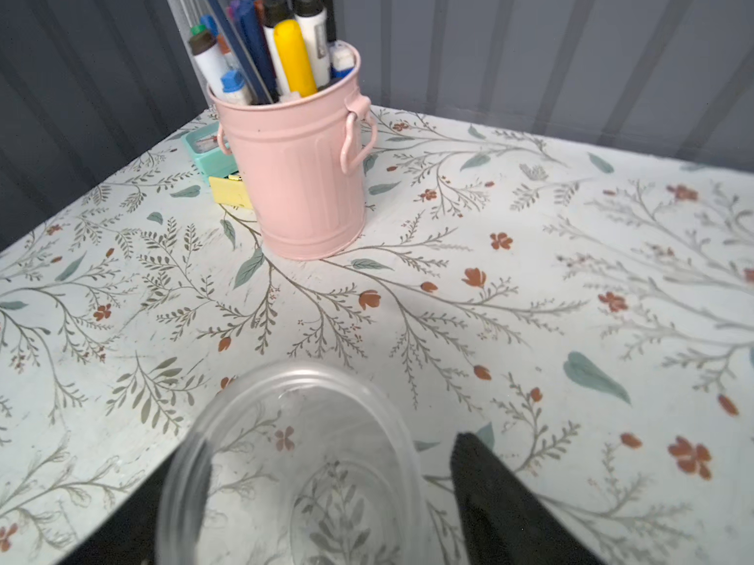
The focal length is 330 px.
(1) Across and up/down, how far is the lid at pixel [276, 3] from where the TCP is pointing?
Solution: left 3 centimeters / up 12 centimeters
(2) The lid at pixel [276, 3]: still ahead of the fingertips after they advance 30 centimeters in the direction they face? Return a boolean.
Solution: false
